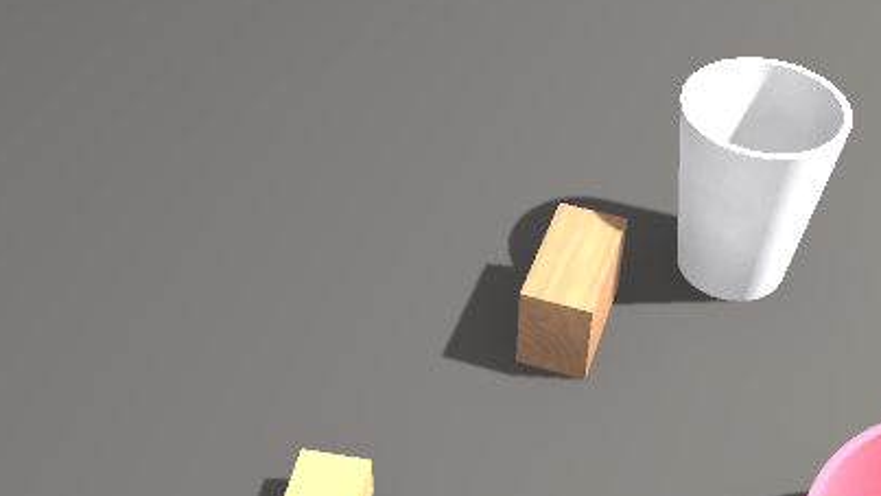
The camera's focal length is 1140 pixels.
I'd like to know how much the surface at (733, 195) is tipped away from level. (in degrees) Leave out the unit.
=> 83
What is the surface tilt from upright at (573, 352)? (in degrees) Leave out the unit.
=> 0
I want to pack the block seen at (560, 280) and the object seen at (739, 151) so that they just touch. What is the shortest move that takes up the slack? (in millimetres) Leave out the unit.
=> 25
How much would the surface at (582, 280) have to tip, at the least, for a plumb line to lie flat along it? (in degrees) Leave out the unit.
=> 90
